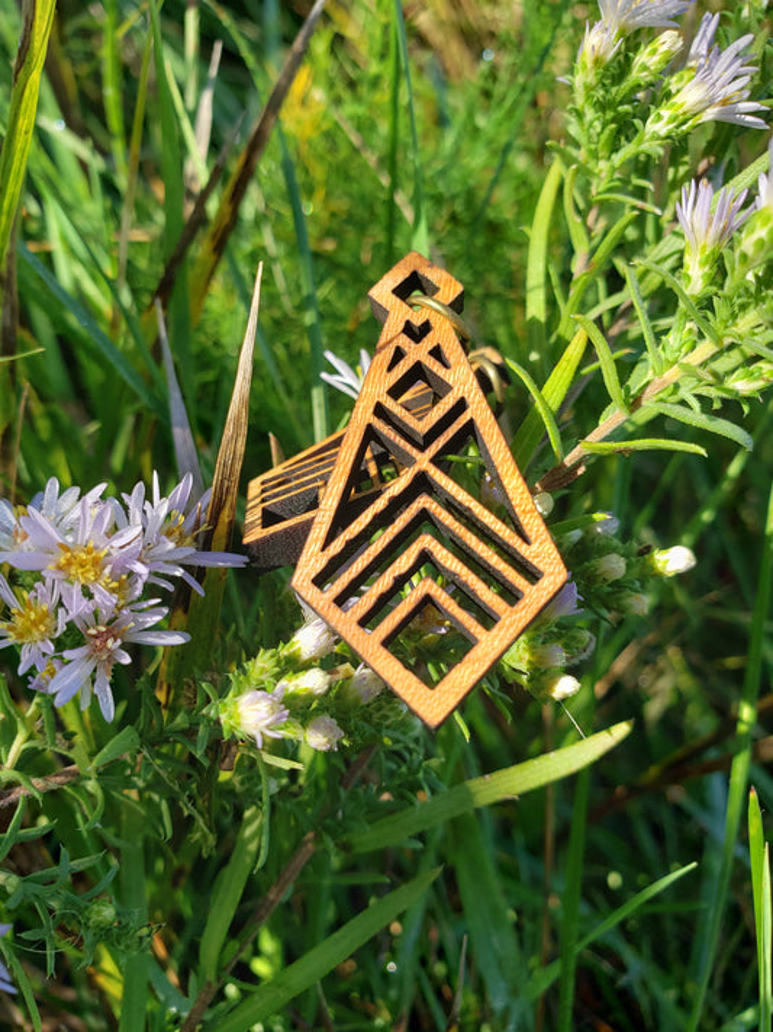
The actual distance between the white aster flower @ (106, 653) and the wooden earring @ (419, 505) is close to 41 millimetres.
Lengthwise, the wooden earring @ (419, 505) comes in at around 54 millimetres.
Measured across, the white aster flower @ (106, 653) comes to 17 millimetres.
The span of the wooden earring @ (419, 505) from edge to edge is 34 millimetres.
The object referred to as the narrow leaf @ (541, 259) is roughly 27 millimetres long.
Of the white aster flower @ (106, 653) and the narrow leaf @ (541, 259), the lower depth value goes to the white aster flower.
